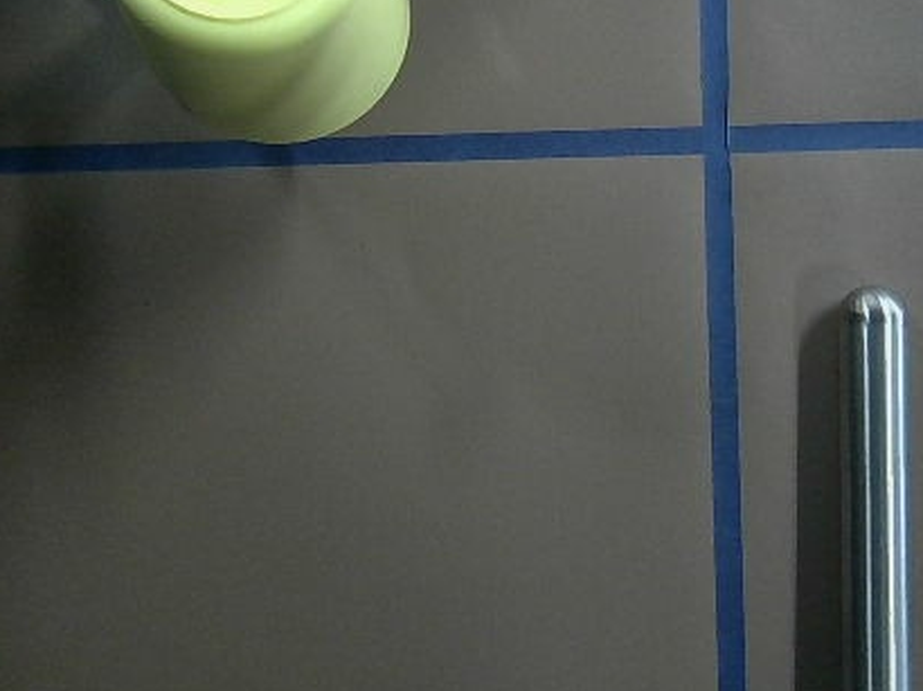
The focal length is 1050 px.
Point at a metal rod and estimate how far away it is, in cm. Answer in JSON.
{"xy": [879, 417], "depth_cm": 35.3}
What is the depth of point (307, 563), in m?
0.374
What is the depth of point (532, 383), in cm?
37.3
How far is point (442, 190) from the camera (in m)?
0.375
